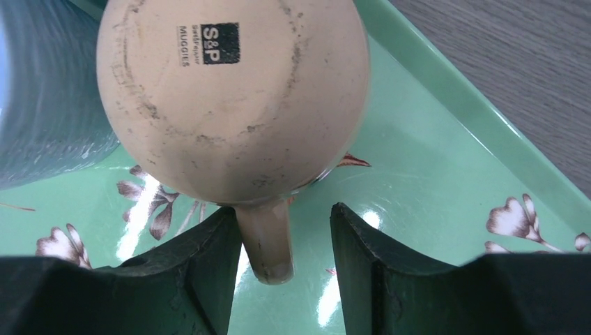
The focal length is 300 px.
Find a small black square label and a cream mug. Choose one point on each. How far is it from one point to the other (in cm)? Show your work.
Small black square label: at (220, 35), depth ≈ 8.1 cm
Cream mug: at (235, 76), depth ≈ 8.3 cm
Offset across the image ≈ 1.1 cm
Depth offset = 8.3 - 8.1 = 0.2 cm
Distance = sqrt(offset across the image^2 + depth offset^2) = sqrt(1.1^2 + 0.2^2) = 1.1 cm
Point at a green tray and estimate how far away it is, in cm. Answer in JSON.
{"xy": [452, 185], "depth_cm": 17.3}
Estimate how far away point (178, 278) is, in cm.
6.4
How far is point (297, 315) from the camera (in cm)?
18.5
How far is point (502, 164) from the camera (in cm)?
17.1
